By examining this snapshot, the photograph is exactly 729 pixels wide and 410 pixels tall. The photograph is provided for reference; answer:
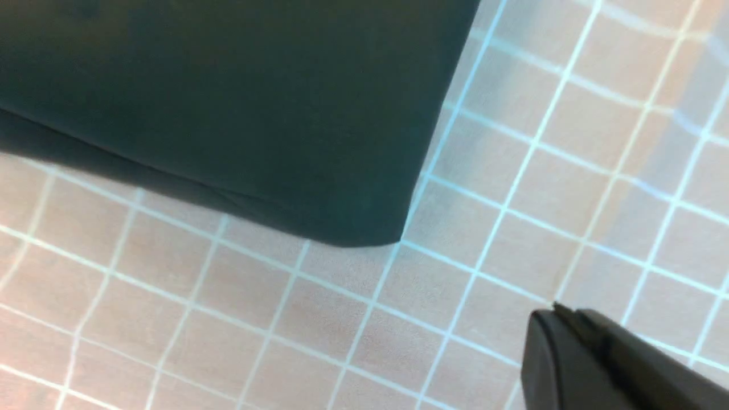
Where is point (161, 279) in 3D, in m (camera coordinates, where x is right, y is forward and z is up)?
(-0.119, 0.290, -0.036)

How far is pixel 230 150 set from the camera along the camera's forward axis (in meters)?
0.269

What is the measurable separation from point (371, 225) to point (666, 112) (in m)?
0.172

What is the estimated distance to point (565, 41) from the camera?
0.900 feet

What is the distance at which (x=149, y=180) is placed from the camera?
0.281 m

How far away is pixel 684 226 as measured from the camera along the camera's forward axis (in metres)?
0.292

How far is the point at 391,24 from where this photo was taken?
0.261 metres

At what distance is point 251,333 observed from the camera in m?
0.294

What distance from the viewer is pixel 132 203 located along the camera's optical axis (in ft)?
0.935

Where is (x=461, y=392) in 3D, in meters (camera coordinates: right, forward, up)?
(0.050, 0.300, -0.103)

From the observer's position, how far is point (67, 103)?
262 mm

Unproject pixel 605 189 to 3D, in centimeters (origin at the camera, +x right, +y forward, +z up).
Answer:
(12.8, 28.9, 1.4)

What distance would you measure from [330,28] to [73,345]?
22.6 cm

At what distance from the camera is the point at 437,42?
0.879 feet

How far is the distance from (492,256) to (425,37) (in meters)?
0.125

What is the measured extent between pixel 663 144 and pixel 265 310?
23.9 centimetres

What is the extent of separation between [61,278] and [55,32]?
13.1cm

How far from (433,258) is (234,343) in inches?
4.83
